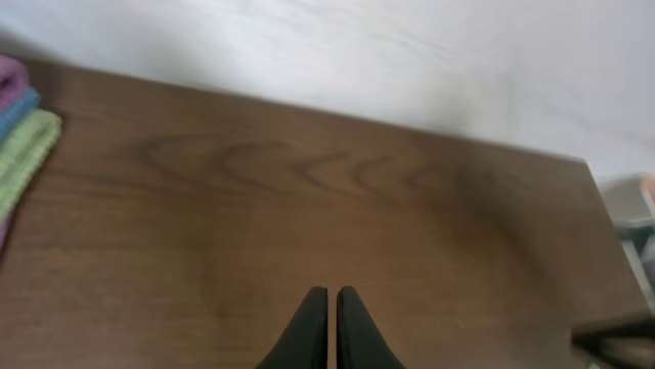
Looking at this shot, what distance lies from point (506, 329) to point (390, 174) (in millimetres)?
318

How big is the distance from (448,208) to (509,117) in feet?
0.761

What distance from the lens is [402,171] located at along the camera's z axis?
57.0cm

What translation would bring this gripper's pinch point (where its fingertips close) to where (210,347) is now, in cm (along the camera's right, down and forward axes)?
(-12.3, 13.5, 24.6)

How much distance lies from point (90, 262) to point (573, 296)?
81.5cm

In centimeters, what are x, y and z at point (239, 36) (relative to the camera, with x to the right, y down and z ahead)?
(-10.9, -17.8, 39.7)

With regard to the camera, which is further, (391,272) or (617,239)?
(617,239)

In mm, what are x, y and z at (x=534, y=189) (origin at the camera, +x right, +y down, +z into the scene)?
(462, 9, 747)

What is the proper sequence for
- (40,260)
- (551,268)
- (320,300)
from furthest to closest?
1. (551,268)
2. (40,260)
3. (320,300)

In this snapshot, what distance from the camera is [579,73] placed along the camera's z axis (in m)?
0.549

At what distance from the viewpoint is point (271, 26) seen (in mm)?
390

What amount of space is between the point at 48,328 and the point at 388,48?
476mm

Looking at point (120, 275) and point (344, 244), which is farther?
point (344, 244)

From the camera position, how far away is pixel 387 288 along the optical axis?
1.535ft

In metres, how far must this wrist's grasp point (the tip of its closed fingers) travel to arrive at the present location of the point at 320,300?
0.014

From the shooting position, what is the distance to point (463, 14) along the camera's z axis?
0.411 m

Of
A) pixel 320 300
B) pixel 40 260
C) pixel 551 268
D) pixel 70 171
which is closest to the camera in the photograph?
pixel 320 300

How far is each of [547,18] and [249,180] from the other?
0.446 metres

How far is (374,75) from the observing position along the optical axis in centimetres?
49.0

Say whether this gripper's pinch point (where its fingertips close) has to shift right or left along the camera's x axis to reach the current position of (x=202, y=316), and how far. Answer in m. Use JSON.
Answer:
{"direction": "left", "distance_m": 0.134}

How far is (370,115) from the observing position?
1.901 ft

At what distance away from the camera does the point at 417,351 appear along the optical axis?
45.2 centimetres

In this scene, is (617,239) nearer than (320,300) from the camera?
No

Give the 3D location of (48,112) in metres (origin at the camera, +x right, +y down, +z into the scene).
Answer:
(-0.303, -0.078, 0.353)

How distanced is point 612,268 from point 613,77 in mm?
467

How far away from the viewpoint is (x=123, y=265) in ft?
1.092

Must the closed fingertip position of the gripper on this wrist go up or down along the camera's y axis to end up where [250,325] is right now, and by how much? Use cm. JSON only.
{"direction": "down", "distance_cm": 12.2}
